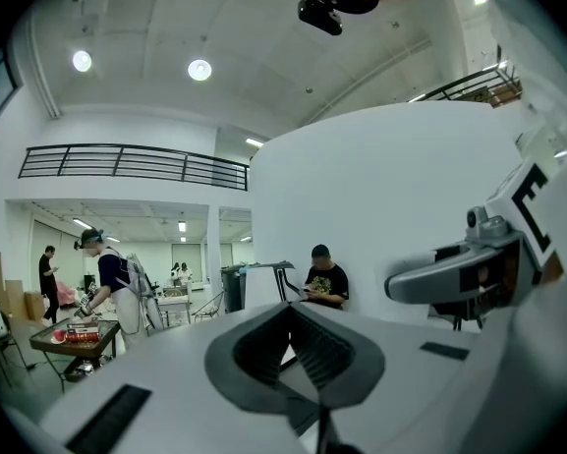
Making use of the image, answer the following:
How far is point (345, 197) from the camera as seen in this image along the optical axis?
1.60m

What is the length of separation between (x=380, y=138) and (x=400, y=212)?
0.82m

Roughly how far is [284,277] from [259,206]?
6.336ft

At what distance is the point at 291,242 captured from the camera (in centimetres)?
228.8

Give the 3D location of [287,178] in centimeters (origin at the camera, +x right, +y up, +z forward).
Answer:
(6.9, 85.9, 251.7)

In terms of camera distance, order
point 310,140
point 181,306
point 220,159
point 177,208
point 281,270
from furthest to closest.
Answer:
point 220,159 → point 177,208 → point 181,306 → point 310,140 → point 281,270

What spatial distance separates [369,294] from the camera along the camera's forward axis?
1.28 meters

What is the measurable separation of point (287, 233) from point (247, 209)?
1871 mm

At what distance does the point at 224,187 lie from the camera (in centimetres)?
359.3

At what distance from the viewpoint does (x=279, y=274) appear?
69.74 inches

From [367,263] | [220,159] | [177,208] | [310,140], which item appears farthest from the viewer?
[220,159]

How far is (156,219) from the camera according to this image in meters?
3.59

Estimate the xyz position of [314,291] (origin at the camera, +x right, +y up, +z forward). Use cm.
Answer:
(30.5, -62.7, 134.9)

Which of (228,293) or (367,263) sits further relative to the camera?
(228,293)

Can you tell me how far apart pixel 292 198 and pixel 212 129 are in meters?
3.92

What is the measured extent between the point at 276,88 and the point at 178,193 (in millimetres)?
4557

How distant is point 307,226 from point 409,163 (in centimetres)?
142.3

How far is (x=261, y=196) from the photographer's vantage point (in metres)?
3.25

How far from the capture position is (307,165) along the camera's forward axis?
213.7 centimetres

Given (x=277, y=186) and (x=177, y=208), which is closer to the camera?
(x=277, y=186)

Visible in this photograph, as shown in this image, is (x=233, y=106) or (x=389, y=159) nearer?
(x=389, y=159)

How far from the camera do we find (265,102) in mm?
4409

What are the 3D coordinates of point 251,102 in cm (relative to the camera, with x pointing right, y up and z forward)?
(-118.2, 452.3, 434.8)
